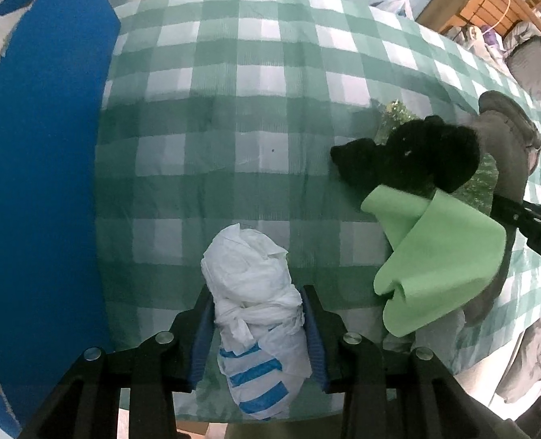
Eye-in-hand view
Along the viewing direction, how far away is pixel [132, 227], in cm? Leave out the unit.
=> 14.5
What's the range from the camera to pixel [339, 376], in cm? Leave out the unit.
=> 6.3
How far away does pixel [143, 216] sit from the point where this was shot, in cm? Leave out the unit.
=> 14.6
